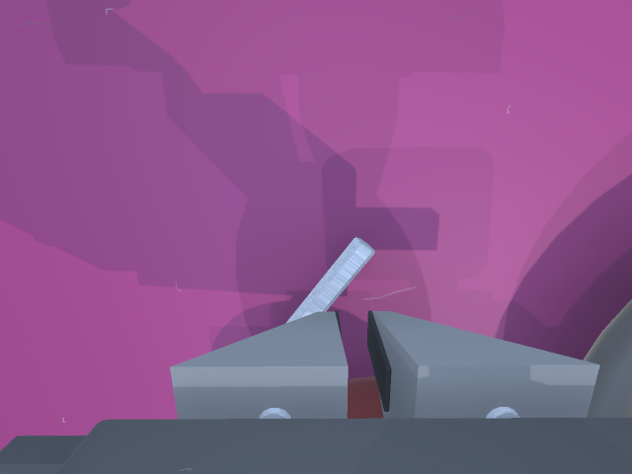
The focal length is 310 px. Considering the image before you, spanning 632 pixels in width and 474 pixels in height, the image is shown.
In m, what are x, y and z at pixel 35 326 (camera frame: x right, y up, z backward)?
(-0.110, -0.035, -0.123)

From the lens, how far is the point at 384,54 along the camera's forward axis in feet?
0.309

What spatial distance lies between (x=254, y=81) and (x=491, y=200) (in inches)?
3.36

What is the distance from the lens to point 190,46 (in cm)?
9.6

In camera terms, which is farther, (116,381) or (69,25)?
(116,381)

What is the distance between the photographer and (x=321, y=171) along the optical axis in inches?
4.09

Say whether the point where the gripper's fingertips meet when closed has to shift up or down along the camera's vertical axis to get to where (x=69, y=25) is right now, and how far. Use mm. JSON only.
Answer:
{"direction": "up", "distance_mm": 92}

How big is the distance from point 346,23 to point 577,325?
130 millimetres

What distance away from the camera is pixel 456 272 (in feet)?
0.364

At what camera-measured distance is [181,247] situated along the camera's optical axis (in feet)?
0.369

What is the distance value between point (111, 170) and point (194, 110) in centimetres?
3.6

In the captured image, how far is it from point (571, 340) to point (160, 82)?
16.8cm

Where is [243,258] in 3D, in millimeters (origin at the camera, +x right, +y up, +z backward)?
(-26, -8, -113)

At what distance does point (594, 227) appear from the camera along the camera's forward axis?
105 millimetres

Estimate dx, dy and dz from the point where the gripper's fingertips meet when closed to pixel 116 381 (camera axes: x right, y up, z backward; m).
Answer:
(-0.093, -0.031, -0.031)

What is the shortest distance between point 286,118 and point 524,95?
7.3 centimetres

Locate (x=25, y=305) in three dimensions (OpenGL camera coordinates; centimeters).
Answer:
(-11.2, -2.6, -12.1)

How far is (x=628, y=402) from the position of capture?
11.7 cm

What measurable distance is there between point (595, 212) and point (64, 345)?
200mm

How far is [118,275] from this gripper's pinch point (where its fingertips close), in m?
0.087

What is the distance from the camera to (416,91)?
97 mm

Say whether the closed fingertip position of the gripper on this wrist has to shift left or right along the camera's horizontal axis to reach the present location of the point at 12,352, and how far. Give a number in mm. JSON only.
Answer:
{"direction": "left", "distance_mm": 134}

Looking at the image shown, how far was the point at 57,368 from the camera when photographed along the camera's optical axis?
0.128m
